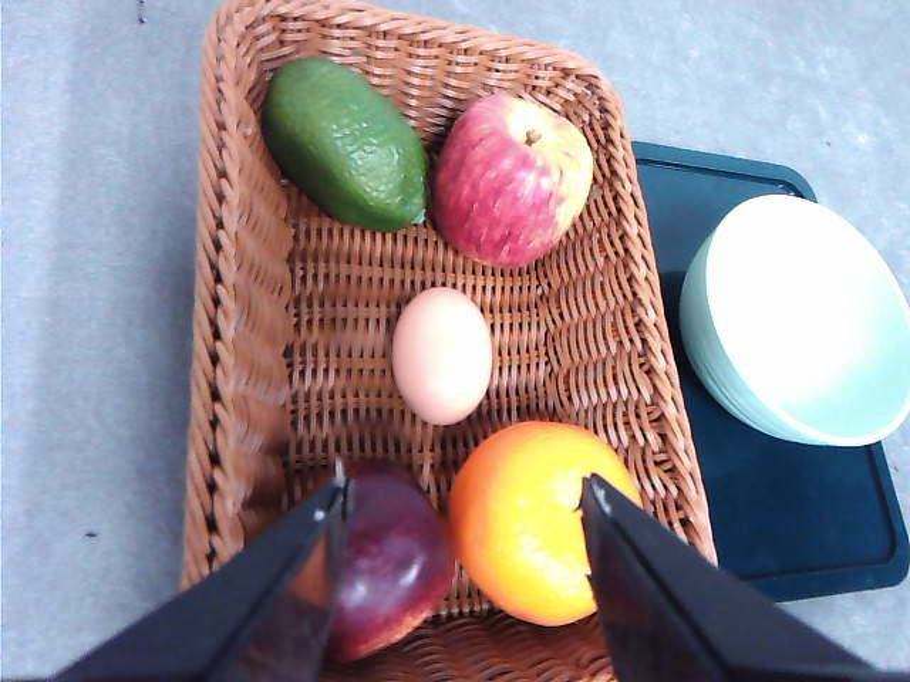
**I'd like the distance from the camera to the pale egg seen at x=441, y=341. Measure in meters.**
About 0.268 m from the camera.

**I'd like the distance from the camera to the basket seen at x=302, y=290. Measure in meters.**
About 0.295 m from the camera.

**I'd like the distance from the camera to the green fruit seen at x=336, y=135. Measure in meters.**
About 0.267 m from the camera.

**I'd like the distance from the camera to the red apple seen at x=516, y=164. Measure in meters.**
About 0.271 m from the camera.

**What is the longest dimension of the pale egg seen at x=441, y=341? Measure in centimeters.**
Roughly 5.9 cm at its longest.

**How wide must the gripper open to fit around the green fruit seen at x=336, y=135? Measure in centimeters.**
Close to 5.3 cm.

